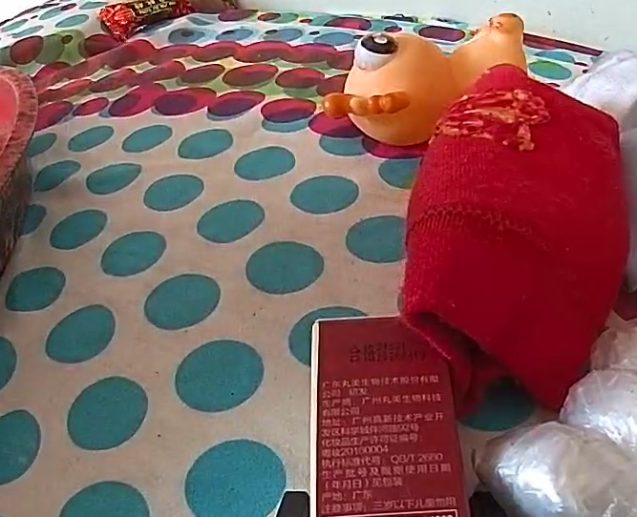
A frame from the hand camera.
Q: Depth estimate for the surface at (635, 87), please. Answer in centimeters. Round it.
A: 18 centimeters
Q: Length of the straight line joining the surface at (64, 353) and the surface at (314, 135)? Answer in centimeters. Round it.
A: 14 centimeters
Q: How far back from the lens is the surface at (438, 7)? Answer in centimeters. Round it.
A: 35 centimeters
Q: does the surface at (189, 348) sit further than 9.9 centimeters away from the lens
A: yes
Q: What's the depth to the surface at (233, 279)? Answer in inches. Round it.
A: 7 inches
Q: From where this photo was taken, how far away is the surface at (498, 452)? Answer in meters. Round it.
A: 0.10 meters
